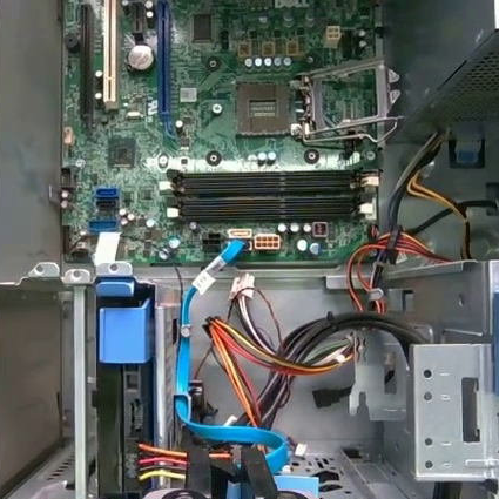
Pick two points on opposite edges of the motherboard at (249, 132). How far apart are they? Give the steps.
Real size ~ 23.9 cm
Opposite edges: (63, 132), (378, 132)
Size in the image = 378 - 63 = 315 px
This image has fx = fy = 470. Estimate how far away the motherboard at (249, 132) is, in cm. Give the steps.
Depth = focal length * real size / size in the image = 470 * 23.9 / 315 = 35.7 cm
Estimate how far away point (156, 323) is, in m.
0.228
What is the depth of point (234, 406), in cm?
36.4
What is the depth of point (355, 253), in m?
0.332
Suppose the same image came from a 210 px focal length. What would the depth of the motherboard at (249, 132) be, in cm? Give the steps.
Depth = focal length * real size / size in the image = 210 * 23.9 / 315 = 15.9 cm
